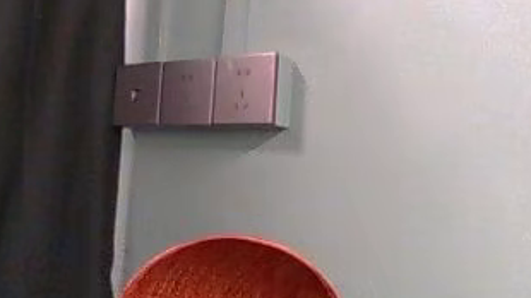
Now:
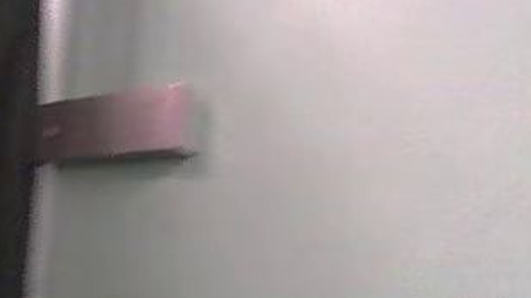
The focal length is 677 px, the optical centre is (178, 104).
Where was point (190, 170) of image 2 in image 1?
[280, 145]
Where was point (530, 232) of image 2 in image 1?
out of view
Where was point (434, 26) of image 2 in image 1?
out of view
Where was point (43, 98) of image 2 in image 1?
[128, 59]
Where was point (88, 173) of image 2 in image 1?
[169, 138]
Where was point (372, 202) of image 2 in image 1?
[487, 197]
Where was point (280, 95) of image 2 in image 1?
[384, 69]
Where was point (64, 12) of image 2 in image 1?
out of view
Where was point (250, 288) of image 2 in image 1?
[345, 275]
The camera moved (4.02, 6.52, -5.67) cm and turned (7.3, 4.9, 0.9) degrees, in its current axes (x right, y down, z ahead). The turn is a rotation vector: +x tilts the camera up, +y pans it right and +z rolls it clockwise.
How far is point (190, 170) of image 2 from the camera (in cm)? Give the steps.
Match in image 1: (280, 145)
Lens distortion: small
Without the rotation = (280, 145) rotated by (-7.3, -4.9, -0.9) degrees = (224, 231)
Shift in y = 231 - 170 = 61 px
Pixels from centre = 231 - 104 = 127 px
Depth = (focal length * move down - pixels from centre * move ahead) / shift = (677 * 6.52 - 127 * (-5.67)) / 61 = (4414.04 - (-720.09)) / 61 = 5134.13 / 61 = 84.2 cm
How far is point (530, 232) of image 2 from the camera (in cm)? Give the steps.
Match in image 1: out of view, so can't triangulate
Depth: about 62.3 cm
